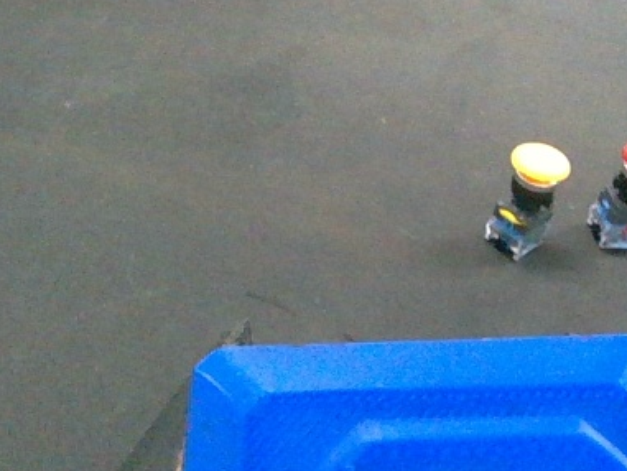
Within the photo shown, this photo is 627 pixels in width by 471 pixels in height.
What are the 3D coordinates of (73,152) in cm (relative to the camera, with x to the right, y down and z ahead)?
(-19.5, -6.8, 54.9)

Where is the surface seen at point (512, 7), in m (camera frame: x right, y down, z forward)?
(0.265, -0.305, 0.867)

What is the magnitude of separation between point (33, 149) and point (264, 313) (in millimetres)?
260

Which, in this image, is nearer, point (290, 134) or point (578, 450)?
point (578, 450)

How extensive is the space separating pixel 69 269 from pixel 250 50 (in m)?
0.355

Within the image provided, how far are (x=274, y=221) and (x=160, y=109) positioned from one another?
0.188 metres

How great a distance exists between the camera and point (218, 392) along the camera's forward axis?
0.066 meters

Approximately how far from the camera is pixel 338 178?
54.2 centimetres

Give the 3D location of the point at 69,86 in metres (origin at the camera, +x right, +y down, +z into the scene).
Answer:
(-0.228, -0.140, 0.629)

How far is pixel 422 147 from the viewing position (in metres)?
0.587

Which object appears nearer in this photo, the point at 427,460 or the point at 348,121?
the point at 427,460

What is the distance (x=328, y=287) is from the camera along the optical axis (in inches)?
17.69

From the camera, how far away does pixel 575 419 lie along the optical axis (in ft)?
0.206

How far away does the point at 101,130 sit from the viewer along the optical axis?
57.5 cm

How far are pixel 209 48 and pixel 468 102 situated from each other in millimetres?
277

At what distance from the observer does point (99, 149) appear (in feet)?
1.823

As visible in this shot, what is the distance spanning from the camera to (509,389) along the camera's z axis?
64 mm

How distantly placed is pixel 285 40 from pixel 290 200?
28.8 centimetres

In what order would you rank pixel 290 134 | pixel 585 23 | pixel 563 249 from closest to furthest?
pixel 563 249
pixel 290 134
pixel 585 23

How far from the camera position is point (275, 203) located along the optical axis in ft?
1.687

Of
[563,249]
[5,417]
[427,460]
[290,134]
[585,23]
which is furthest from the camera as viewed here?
[585,23]

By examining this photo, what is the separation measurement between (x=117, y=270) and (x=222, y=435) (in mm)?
404

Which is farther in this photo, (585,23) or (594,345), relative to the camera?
(585,23)
